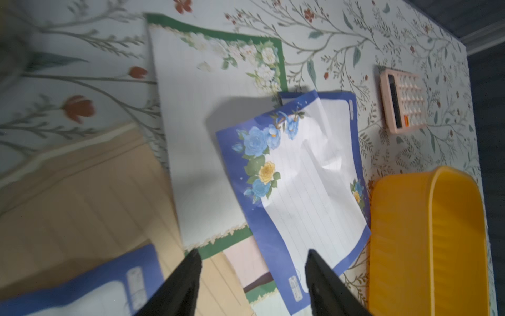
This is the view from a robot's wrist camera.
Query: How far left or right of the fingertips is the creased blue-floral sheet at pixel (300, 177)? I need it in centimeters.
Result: Right 5.1 centimeters.
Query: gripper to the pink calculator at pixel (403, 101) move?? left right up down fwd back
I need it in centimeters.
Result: Right 22.8 centimeters, up 3.9 centimeters and forward 21.0 centimeters.
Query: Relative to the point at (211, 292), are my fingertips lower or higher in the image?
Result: Higher.
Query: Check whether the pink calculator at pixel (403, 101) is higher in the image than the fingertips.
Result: Yes.
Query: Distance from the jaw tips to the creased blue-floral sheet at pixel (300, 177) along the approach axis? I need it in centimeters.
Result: 9.3 centimeters.
